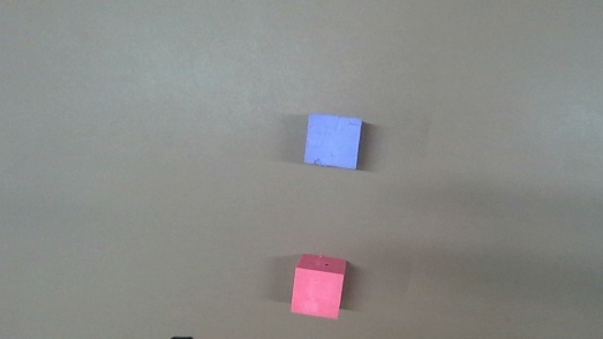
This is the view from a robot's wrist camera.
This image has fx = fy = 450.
Is the pinkish-red cube at column 318, row 286 too wide to fit between the fingers when they open to 3 centimeters?
Options: No | Yes
Answer: Yes
Tell me the move, in the camera's own directions (left/right, up/down, forward/back), that brings the purple-blue cube at column 334, row 140 to where the pinkish-red cube at column 318, row 286 is.
Options: right 2.1 centimeters, down 17.6 centimeters, forward 2.9 centimeters | right 2.1 centimeters, up 17.6 centimeters, forward 2.9 centimeters | left 2.1 centimeters, down 17.6 centimeters, forward 2.9 centimeters | left 2.1 centimeters, up 17.6 centimeters, forward 2.9 centimeters
Answer: left 2.1 centimeters, down 17.6 centimeters, forward 2.9 centimeters
